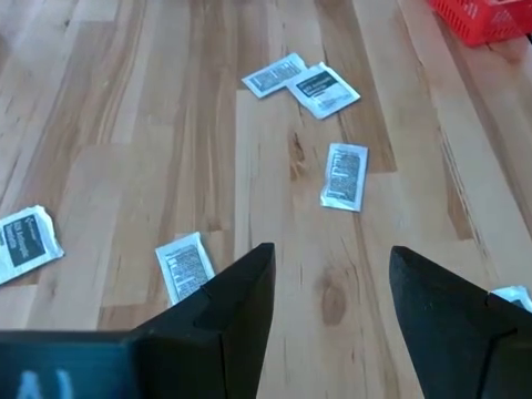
Whether the dark label near (24, 245) is to the gripper's right.
No
Whether the packet near (343, 192) is to the gripper's right.
Yes
I want to know how far the dark label near (24, 245) is from the camera.
Approx. 25.1 centimetres
Teleop check — nudging the hand 7.8 centimetres forward, would it still be short of the packet near (343, 192)?
Yes
